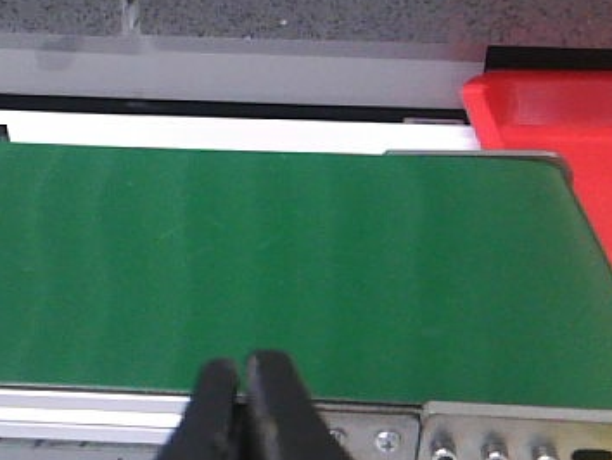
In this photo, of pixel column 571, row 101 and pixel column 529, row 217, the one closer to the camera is pixel column 529, row 217.
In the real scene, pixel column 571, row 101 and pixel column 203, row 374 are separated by 475 millimeters, point to point.
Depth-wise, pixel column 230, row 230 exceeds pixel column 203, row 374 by 214 millimeters.
